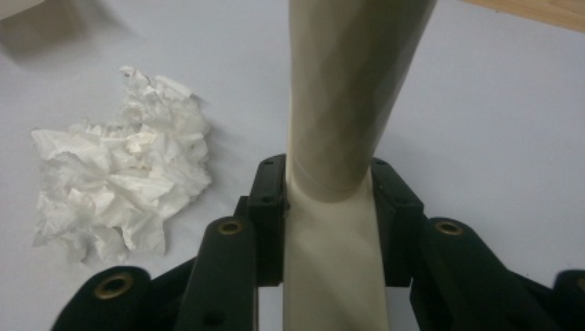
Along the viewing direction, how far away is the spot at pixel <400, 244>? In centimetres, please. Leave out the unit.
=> 7.8
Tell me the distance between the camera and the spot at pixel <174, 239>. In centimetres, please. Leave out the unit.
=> 17.6
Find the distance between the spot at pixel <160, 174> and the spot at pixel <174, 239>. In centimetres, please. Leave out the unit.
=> 4.1
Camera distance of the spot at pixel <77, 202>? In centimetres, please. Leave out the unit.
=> 15.0
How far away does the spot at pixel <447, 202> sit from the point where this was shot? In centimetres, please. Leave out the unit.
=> 17.7
